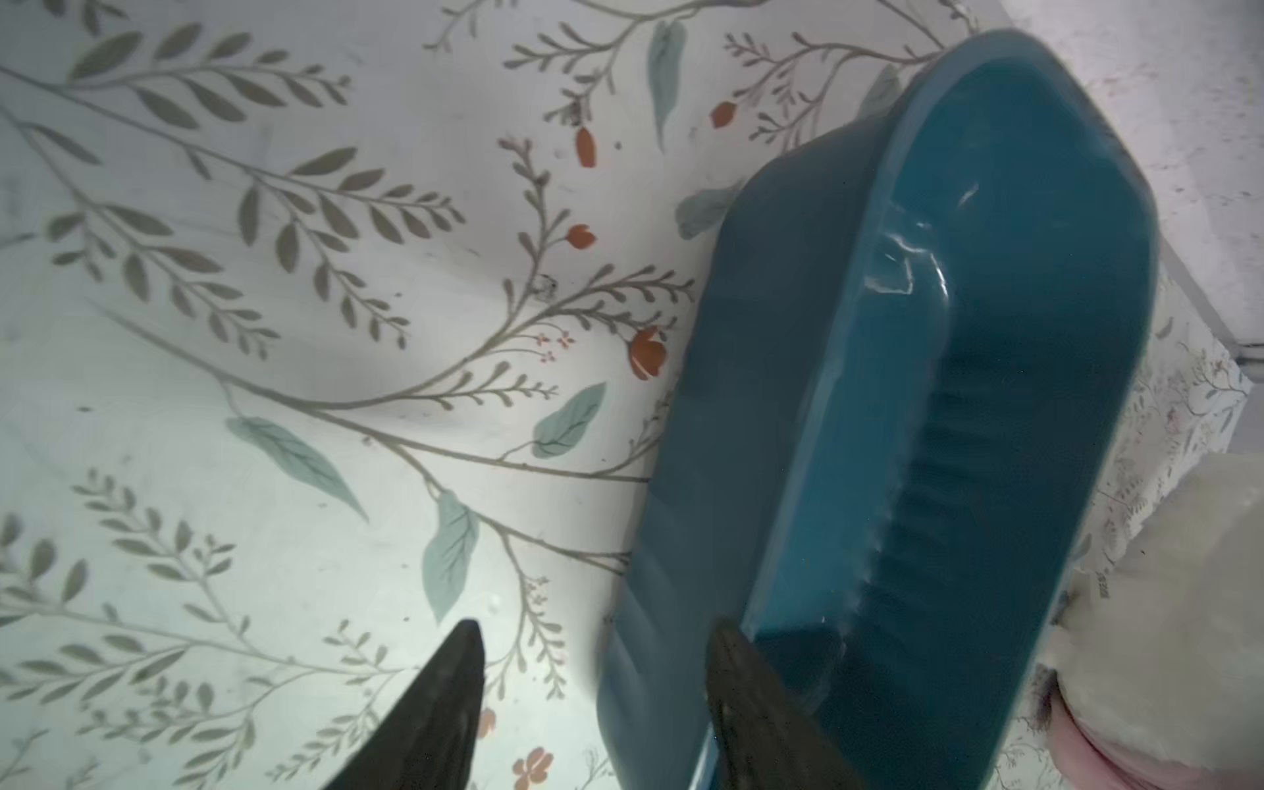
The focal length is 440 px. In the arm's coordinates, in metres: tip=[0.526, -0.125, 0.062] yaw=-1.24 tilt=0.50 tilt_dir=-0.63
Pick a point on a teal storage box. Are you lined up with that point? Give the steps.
Teal storage box: pixel (890, 409)
Going straight down, the gripper lands at: (533, 526)
Error right in the picture ≈ 0.169 m
Error up in the picture ≈ 0.021 m
Picture right, in the arm's axes = (cos(yaw), sin(yaw)) = (cos(-1.24), sin(-1.24)) = (0.325, -0.946)
Picture up, in the arm's axes = (-sin(yaw), cos(yaw)) = (0.946, 0.325)
Move = error right × picture right + error up × picture up = 0.169 × (0.325, -0.946) + 0.021 × (0.946, 0.325) = (0.075, -0.153) m
Goal = tip + move = (0.526, -0.125) + (0.075, -0.153) = (0.601, -0.278) m
Length of the move = √(0.075² + (-0.153)²) = 0.170 m
Lined up (within 0.02 m)? 0.170 ≥ 0.02, so no
